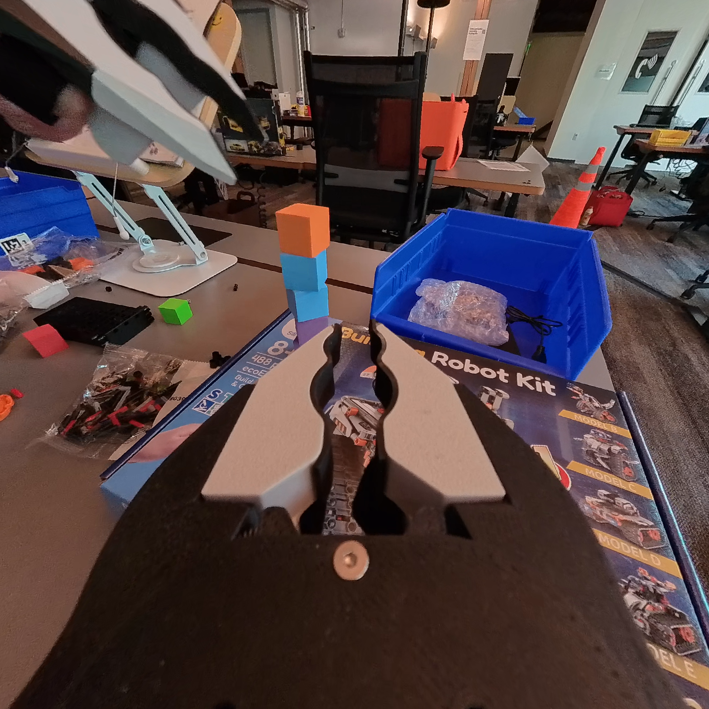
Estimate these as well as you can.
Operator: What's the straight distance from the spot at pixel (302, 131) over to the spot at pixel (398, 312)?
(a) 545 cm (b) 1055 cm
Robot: a
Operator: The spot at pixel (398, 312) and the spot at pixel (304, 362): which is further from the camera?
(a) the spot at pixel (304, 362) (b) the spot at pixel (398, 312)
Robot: b
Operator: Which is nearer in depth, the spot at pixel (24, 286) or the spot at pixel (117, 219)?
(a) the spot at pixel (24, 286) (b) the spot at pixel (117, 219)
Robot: a
